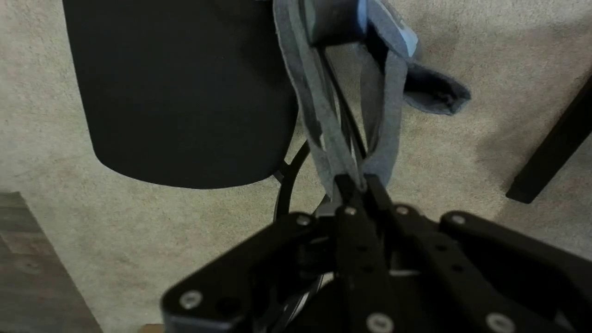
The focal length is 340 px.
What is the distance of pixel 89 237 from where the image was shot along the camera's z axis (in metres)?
1.61

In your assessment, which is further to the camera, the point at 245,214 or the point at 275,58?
the point at 245,214

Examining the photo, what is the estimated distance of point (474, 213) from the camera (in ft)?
3.83

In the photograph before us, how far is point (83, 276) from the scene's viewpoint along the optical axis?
5.850 ft

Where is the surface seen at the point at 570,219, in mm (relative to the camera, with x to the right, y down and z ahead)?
(892, 172, 1110)

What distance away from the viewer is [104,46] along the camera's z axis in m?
0.60

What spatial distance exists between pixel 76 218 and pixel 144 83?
1.26 metres

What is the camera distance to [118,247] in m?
1.61

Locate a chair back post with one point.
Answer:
[336,20]

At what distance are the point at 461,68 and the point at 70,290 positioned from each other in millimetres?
2179

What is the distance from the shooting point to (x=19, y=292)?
6.567ft

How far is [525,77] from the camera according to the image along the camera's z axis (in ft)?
3.06

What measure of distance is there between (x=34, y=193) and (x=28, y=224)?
0.25 m

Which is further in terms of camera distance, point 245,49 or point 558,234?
point 558,234

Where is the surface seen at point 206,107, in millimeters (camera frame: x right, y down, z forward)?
(-171, -112, 628)

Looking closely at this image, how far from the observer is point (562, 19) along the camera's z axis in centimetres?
85.1

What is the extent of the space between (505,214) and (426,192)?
0.887 ft

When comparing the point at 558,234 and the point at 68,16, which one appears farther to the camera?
the point at 558,234
